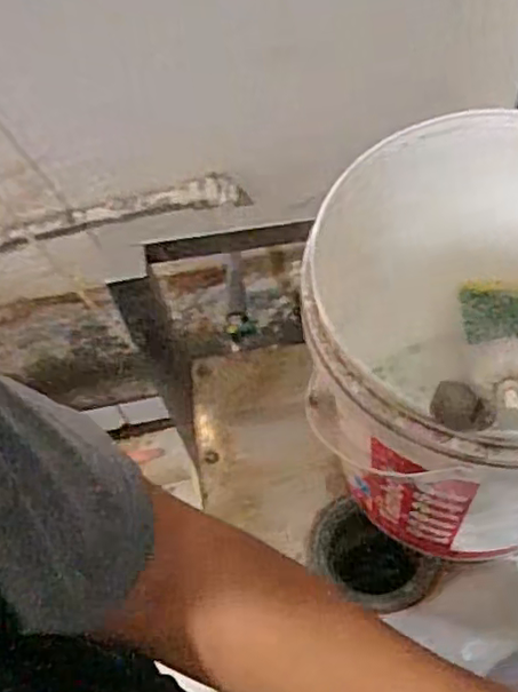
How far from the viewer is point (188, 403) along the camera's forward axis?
0.869 metres

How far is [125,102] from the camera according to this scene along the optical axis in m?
1.046

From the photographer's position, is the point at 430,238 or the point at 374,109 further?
the point at 374,109

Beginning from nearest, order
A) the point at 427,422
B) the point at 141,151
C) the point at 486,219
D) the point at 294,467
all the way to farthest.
the point at 427,422
the point at 486,219
the point at 294,467
the point at 141,151

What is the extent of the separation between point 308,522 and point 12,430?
1.599 feet

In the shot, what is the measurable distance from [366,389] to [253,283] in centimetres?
80.8

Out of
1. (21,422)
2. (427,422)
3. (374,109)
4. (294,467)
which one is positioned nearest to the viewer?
(21,422)

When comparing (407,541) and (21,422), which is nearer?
(21,422)

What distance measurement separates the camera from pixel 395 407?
0.475 metres

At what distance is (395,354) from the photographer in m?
0.809

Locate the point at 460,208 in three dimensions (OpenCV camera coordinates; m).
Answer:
(0.192, -0.128, 0.686)

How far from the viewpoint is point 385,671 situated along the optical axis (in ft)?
1.248

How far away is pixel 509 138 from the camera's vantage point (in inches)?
24.05

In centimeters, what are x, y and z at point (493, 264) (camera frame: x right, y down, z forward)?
(23.8, -8.1, 72.0)

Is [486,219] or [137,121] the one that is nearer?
[486,219]

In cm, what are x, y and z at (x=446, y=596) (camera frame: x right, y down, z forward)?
(19.5, 26.0, 69.3)

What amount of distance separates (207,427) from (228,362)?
0.277ft

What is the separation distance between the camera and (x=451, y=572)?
2.262 feet

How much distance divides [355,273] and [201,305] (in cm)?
59.3

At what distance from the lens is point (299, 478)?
75.8cm

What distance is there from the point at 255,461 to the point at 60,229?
1.883 ft

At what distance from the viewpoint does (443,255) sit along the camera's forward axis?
2.401 feet

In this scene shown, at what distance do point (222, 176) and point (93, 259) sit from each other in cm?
26.5
